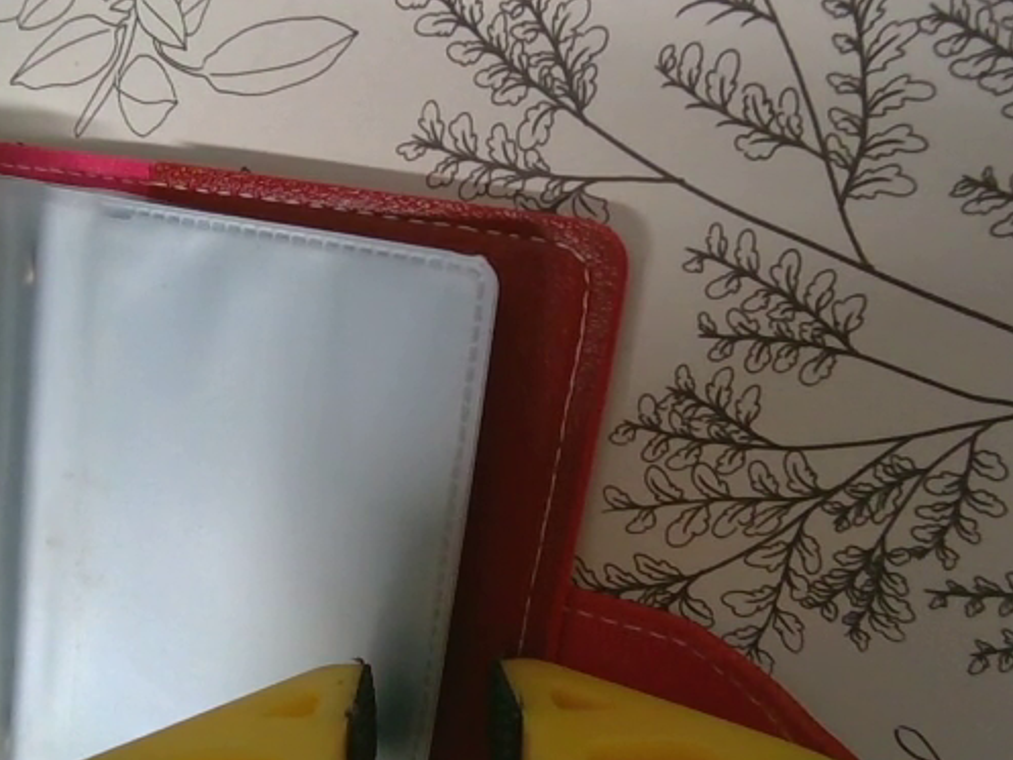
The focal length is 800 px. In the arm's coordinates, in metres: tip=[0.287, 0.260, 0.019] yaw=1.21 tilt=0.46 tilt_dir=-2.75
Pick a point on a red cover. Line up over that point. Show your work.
Red cover: pixel (561, 267)
Where the gripper would land: (433, 697)
Gap right in the picture ≈ 0.015 m
Gap up in the picture ≈ 0.049 m
Picture right, in the arm's axes = (cos(yaw), sin(yaw)) = (cos(1.21), sin(1.21)) = (0.353, 0.936)
Picture up, in the arm's axes = (-sin(yaw), cos(yaw)) = (-0.936, 0.353)
Move = gap right * picture right + gap up * picture up = 0.015 * (0.353, 0.936) + 0.049 * (-0.936, 0.353) = (-0.041, 0.031) m
New position = tip + move = (0.287, 0.260) + (-0.041, 0.031) = (0.246, 0.291) m
Distance to move = sqrt((-0.041)^2 + 0.031^2) = 0.051 m
Already lined up (within 0.02 m)? 0.051 >= 0.02, so no
